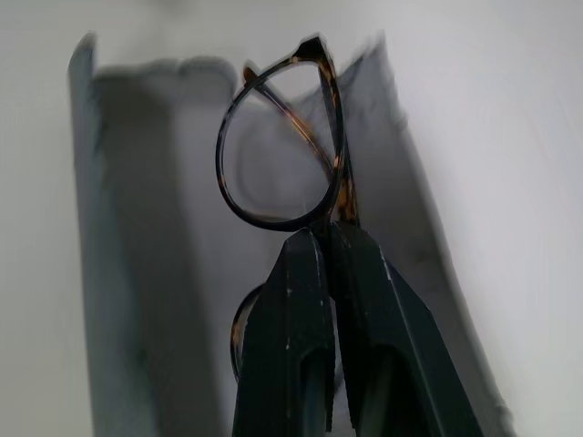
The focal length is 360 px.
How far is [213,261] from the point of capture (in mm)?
136

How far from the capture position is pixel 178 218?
0.447 ft

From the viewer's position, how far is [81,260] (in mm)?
116

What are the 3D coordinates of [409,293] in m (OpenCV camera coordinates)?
(0.023, 0.014, 0.068)

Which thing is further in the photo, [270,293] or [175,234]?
[175,234]

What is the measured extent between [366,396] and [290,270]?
2.6cm

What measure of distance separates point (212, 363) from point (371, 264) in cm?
7.5

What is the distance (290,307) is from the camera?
63 millimetres

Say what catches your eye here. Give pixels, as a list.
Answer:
- glasses (273, 173)

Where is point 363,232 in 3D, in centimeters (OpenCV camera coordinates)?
(1.8, 0.3, 8.5)

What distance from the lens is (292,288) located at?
0.221ft

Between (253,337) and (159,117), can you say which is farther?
(159,117)

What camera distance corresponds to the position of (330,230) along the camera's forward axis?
8.9cm

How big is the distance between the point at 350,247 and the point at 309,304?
18 mm

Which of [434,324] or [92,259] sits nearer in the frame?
[434,324]

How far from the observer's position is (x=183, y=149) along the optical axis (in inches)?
5.69

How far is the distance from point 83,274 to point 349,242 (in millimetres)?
87

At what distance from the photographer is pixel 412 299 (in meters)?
0.067
